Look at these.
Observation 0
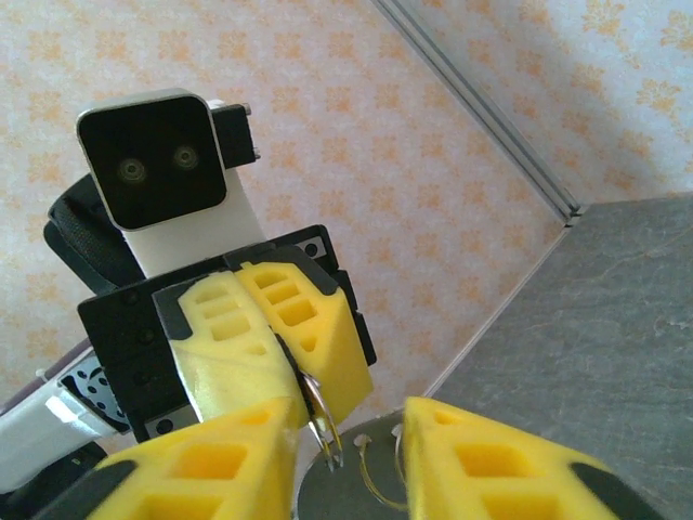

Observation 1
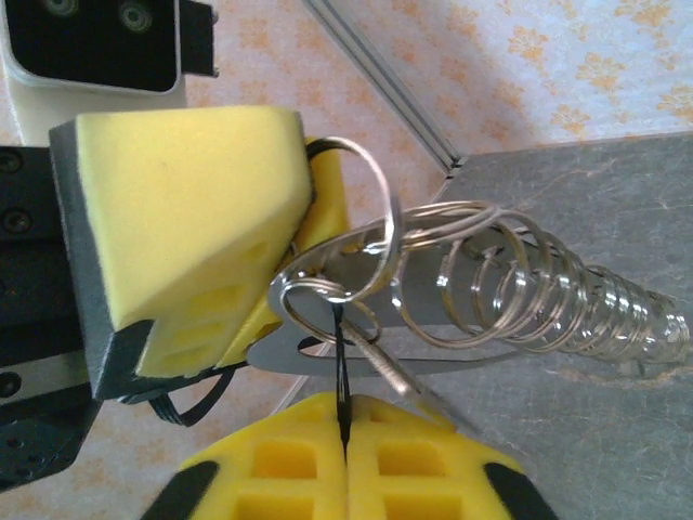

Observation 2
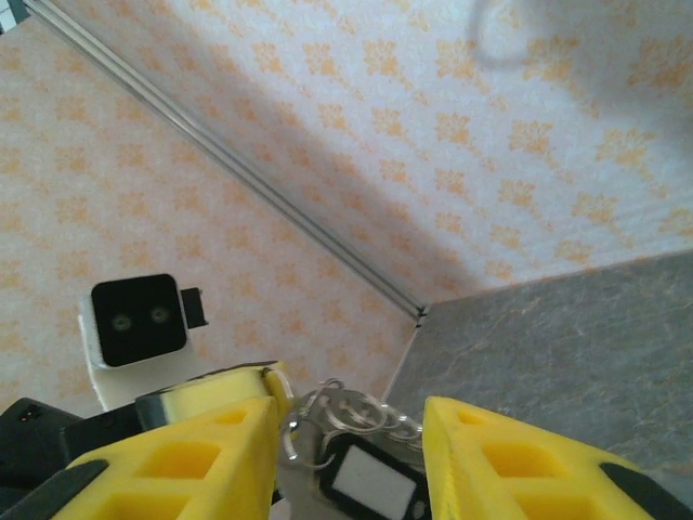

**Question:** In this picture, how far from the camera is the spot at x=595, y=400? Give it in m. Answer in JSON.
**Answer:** {"result_m": 0.463}

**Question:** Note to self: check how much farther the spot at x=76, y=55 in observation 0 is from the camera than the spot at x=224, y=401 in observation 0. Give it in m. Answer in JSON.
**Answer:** {"result_m": 0.564}

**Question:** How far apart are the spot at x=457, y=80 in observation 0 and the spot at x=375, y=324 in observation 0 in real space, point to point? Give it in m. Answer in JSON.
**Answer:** {"result_m": 0.479}

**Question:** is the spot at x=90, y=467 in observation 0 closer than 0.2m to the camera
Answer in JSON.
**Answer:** {"result": false}

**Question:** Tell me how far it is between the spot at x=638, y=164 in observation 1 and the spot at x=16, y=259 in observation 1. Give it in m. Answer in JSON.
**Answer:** {"result_m": 0.587}

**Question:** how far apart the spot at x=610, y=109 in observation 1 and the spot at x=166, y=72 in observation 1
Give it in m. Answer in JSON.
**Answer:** {"result_m": 0.564}

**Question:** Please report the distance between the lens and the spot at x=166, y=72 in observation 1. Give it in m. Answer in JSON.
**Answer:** {"result_m": 0.129}

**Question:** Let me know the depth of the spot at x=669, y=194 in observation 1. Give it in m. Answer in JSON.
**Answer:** {"result_m": 0.441}

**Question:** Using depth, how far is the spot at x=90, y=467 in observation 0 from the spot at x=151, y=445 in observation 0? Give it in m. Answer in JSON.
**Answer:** {"result_m": 0.439}

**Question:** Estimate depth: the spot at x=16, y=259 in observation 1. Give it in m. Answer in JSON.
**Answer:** {"result_m": 0.102}

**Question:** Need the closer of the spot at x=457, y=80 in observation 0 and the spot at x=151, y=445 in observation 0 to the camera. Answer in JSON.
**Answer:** {"result": "spot at x=151, y=445 in observation 0"}

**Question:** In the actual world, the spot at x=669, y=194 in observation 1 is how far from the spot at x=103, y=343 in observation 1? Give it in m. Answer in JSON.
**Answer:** {"result_m": 0.535}

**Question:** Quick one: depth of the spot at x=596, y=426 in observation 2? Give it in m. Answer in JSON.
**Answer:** {"result_m": 0.443}

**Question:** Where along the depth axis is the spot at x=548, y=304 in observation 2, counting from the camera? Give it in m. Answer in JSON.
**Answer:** {"result_m": 0.619}

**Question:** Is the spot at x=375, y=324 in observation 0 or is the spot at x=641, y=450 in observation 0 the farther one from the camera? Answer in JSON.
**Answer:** {"result": "spot at x=375, y=324 in observation 0"}

